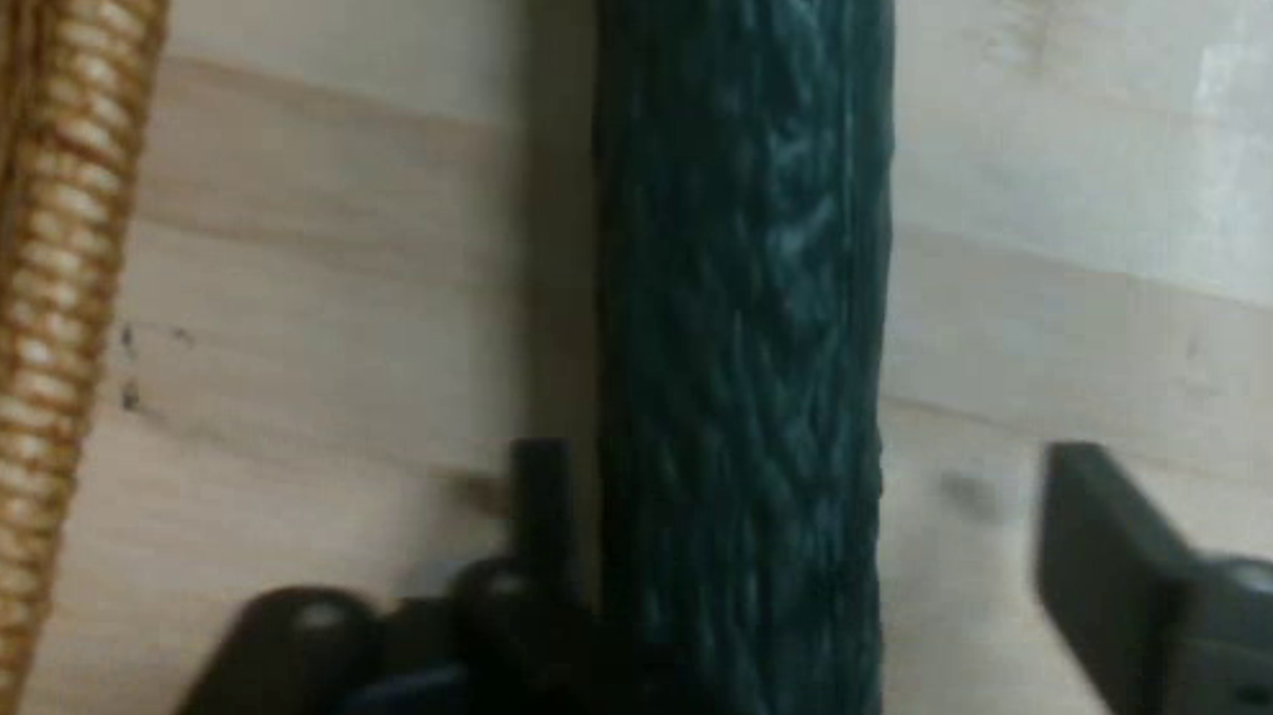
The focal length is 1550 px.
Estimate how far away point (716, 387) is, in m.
0.18
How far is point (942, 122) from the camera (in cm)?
22.5
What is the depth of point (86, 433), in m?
0.15
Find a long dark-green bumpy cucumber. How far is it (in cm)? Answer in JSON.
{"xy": [739, 129], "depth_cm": 18.6}
